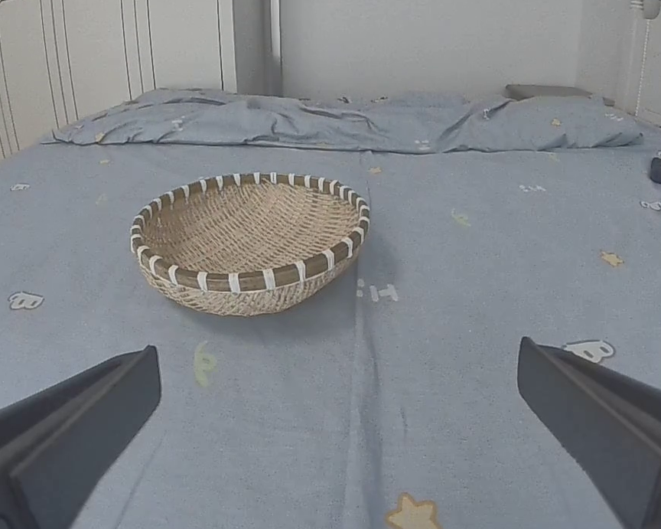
camera depth of the spot at (516,161) (cm)	79
camera proximity the spot at (125,107) vs the spot at (553,115)	spot at (553,115)
camera depth of the spot at (392,429) (cm)	31
measured depth of the spot at (1,115) (cm)	143
camera range to the spot at (636,211) (cm)	58
the spot at (486,110) → the spot at (125,107) length (cm)	107
spatial distance the spot at (553,115) to the spot at (516,161) (cm)	26
the spot at (392,429) → the spot at (636,211) length (cm)	59
